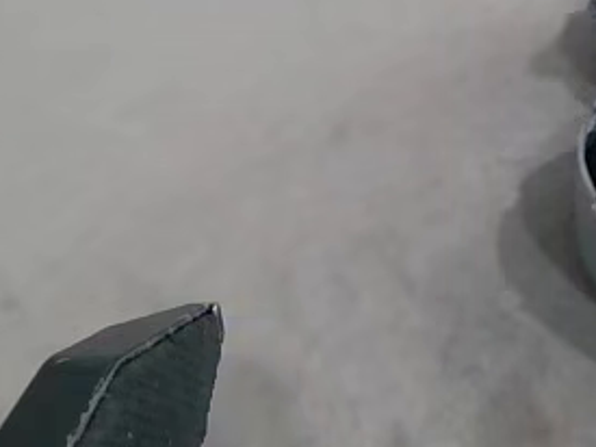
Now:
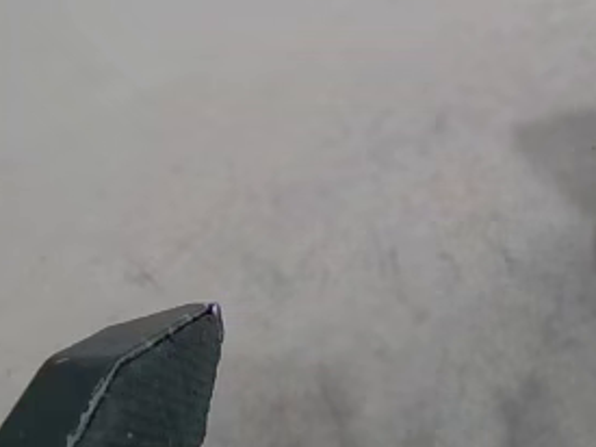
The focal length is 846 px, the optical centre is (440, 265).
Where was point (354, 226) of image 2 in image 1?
[248, 249]
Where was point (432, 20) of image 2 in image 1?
[332, 27]
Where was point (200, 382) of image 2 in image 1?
on the gripper
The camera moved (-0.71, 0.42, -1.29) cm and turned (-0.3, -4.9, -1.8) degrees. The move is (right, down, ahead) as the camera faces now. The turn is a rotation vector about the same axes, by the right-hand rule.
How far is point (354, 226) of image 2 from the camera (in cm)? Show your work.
In image 1: (248, 249)
Lens distortion: small
Corrected for the turn = (248, 249) rotated by (0.3, 4.9, 1.8) degrees = (323, 240)
Shift in x = 323 - 354 = -31 px
Pixels from centre = 323 - 440 = -117 px
Depth = (focal length · move right - pixels from centre · move ahead) / shift = (846 · (-0.71) - (-117) · (-1.29)) / (-31) = (-600.66 - 150.93) / (-31) = -751.59 / (-31) = 24.2 cm
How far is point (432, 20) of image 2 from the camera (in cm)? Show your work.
In image 1: (332, 27)
Lens distortion: small
Corrected for the turn = (332, 27) rotated by (0.3, 4.9, 1.8) degrees = (412, 22)
Shift in x = 412 - 432 = -20 px
Pixels from centre = 412 - 440 = -28 px
Depth = (focal length · move right - pixels from centre · move ahead) / shift = (846 · (-0.71) - (-28) · (-1.29)) / (-20) = (-600.66 - 36.12) / (-20) = -636.78 / (-20) = 31.8 cm
